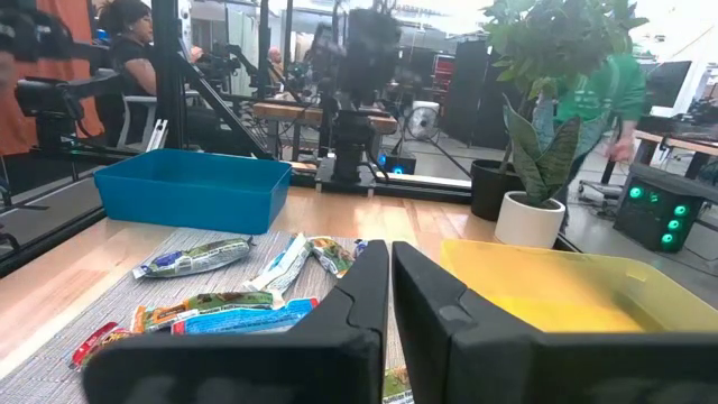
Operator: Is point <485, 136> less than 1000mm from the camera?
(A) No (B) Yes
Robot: (A) No
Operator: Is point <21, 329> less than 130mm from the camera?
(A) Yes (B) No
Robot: (B) No
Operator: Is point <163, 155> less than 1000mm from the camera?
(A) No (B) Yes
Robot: (B) Yes
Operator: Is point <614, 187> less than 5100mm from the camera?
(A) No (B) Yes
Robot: (B) Yes
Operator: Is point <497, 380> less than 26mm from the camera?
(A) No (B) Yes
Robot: (A) No
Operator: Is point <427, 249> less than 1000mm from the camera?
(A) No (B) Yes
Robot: (B) Yes
